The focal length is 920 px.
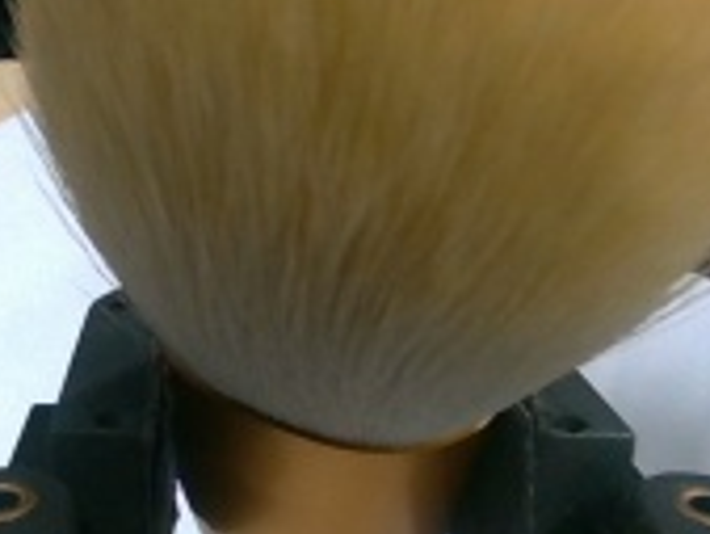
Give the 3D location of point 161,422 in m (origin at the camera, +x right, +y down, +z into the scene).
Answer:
(-0.018, 0.014, 0.083)

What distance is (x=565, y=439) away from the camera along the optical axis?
3.28 inches

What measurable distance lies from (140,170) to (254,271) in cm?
1.1

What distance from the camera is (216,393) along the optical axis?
0.080 m

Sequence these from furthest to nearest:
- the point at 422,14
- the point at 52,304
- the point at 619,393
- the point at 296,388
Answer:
the point at 619,393 > the point at 52,304 > the point at 296,388 > the point at 422,14

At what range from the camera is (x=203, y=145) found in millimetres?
60

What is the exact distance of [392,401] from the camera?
73mm

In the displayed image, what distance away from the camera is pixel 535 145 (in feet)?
0.191

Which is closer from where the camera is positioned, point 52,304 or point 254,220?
point 254,220

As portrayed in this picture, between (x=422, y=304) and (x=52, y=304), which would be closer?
(x=422, y=304)

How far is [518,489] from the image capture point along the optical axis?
8.4cm

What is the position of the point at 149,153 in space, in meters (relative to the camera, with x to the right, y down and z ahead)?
(-0.014, -0.008, 0.062)

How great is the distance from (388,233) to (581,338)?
0.018 metres

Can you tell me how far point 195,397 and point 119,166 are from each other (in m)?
0.027

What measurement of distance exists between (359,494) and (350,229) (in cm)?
3.3

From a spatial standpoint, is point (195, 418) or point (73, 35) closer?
point (73, 35)

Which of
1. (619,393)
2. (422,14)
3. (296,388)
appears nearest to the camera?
(422,14)

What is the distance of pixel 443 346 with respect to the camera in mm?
68

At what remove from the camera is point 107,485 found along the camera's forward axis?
0.250 feet

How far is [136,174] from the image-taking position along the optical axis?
0.064m

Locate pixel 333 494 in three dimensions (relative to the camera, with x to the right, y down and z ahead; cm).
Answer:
(-0.2, 2.1, 8.5)
